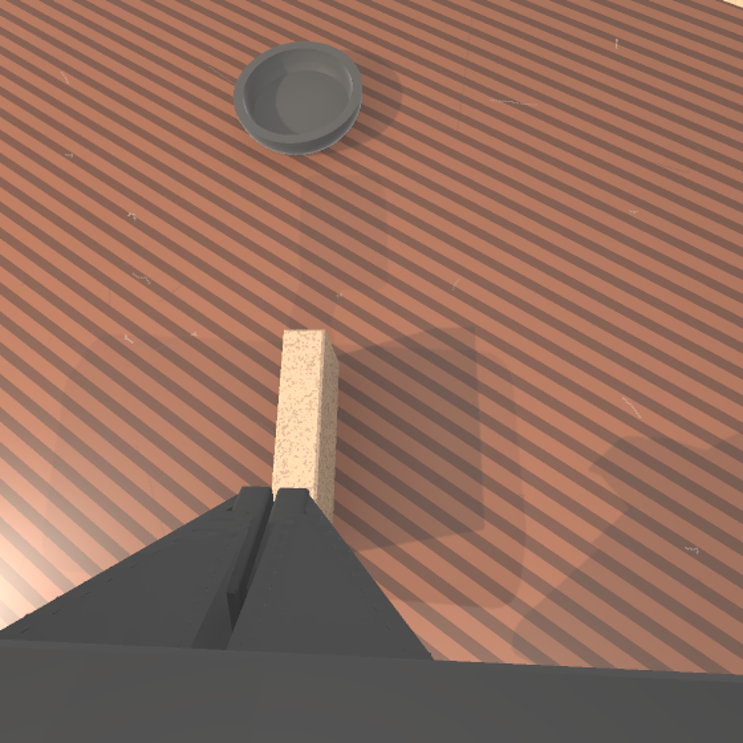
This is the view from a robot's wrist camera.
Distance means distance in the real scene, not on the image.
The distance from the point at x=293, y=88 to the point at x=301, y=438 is 16 cm.
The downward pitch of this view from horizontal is 72 degrees.
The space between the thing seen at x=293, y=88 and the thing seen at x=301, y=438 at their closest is 9 cm.
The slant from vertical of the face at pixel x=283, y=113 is 90 degrees.
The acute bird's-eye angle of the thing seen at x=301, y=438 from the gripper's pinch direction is 89 degrees.
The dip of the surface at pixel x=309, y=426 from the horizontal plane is 1 degree.
